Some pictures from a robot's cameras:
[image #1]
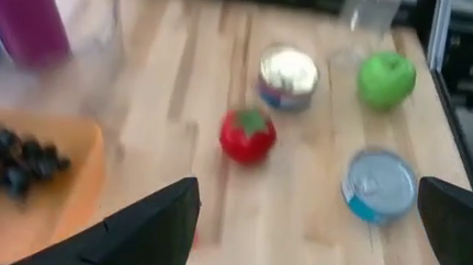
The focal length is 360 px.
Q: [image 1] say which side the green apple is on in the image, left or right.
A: Right
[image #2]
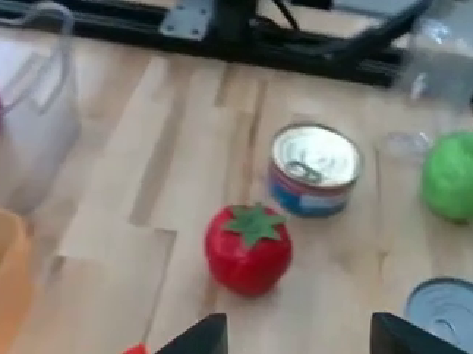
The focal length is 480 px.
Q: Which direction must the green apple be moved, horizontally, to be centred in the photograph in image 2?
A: Left
